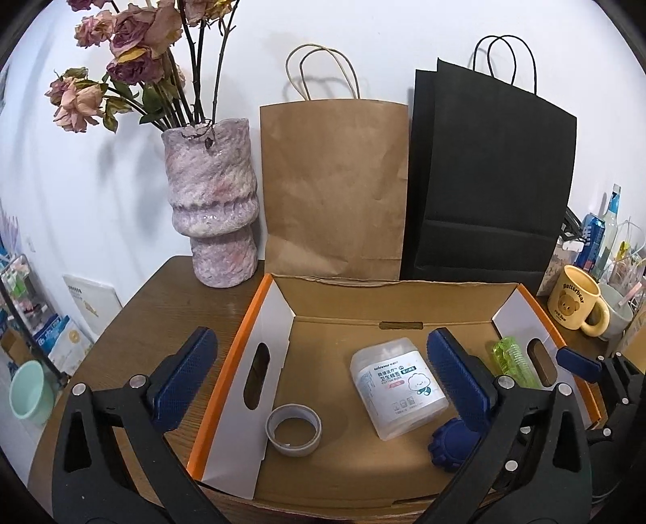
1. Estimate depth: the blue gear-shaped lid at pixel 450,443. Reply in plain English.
Roughly 13.9 centimeters from the viewpoint.
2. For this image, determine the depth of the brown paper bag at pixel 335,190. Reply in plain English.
31.0 centimeters or so.
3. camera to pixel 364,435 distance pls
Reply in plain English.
Maybe 17.1 centimeters.
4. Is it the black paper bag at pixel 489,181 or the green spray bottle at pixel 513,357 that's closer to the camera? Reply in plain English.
The green spray bottle.
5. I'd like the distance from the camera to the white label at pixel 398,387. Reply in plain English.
Its depth is about 17.2 centimeters.
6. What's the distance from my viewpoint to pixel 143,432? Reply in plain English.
Roughly 3.9 centimeters from the viewpoint.
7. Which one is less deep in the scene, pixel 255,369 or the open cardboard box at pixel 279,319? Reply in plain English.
Pixel 255,369.
